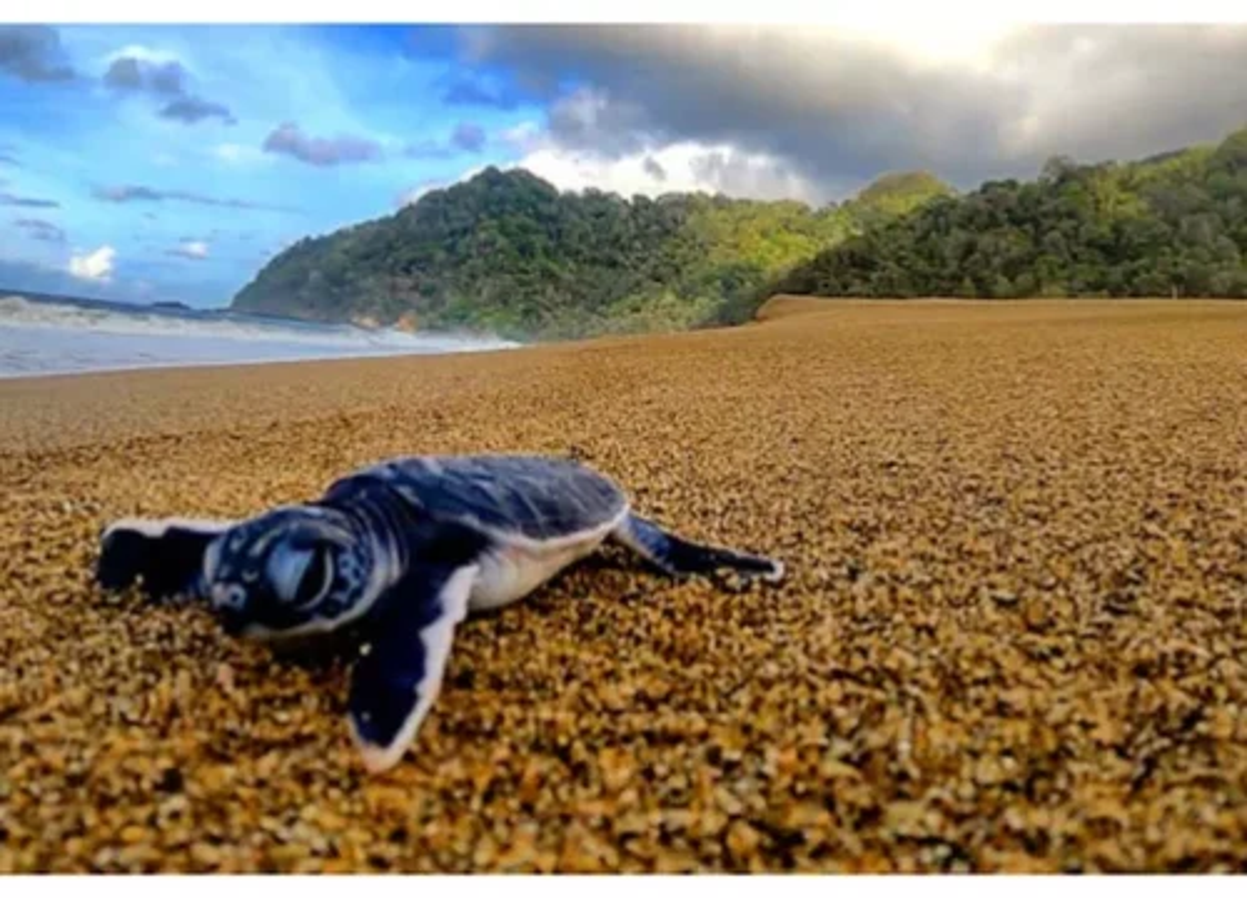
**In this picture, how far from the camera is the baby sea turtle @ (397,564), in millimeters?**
Approx. 201 mm.

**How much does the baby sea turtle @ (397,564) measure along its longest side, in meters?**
Approx. 0.085 m.

